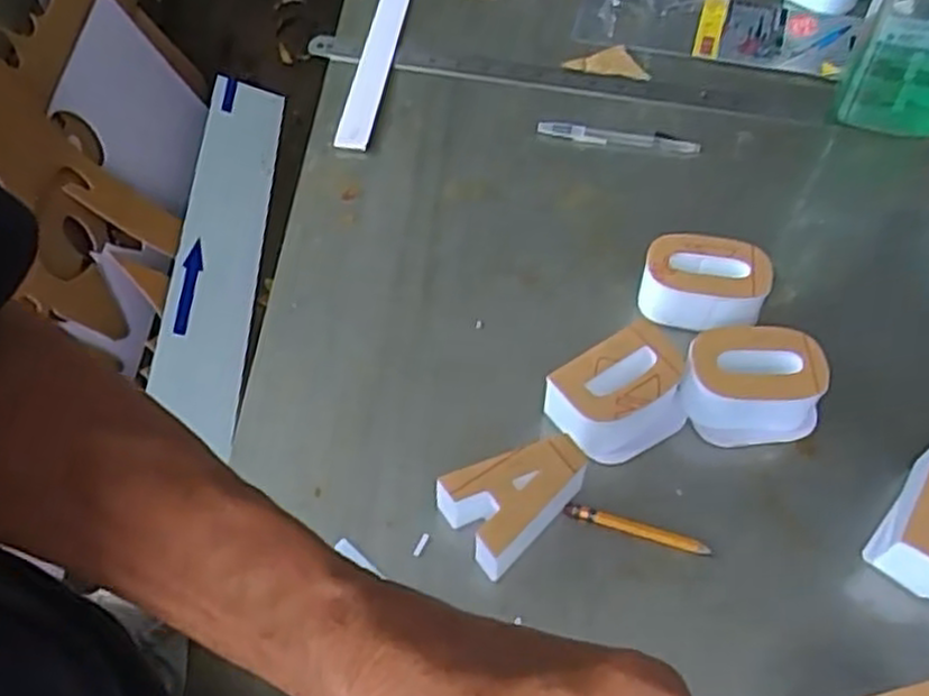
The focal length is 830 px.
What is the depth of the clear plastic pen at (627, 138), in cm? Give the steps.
Edge pixels: (536, 129), (700, 148)
Real size across the line of sight ≈ 14.3 cm
Size in pixels = sqrt((700 - 536)^2 + (148 - 129)^2) = 165 px
Distance = focal length * real size / size in pixels = 830 * 14.3 / 165 = 71.9 cm
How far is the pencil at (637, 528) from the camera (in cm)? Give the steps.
Edge pixels: (565, 507), (711, 552)
Real size across the line of sight ≈ 9.4 cm
Size in pixels = sqrt((711 - 565)^2 + (552 - 507)^2) = 153 px
Distance = focal length * real size / size in pixels = 830 * 9.4 / 153 = 51.0 cm
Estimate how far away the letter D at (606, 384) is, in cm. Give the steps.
Edge pixels: (557, 428), (681, 354)
Real size across the line of sight ≈ 9.4 cm
Size in pixels = sqrt((681 - 557)^2 + (428 - 354)^2) = 144 px
Distance = focal length * real size / size in pixels = 830 * 9.4 / 144 = 54.2 cm
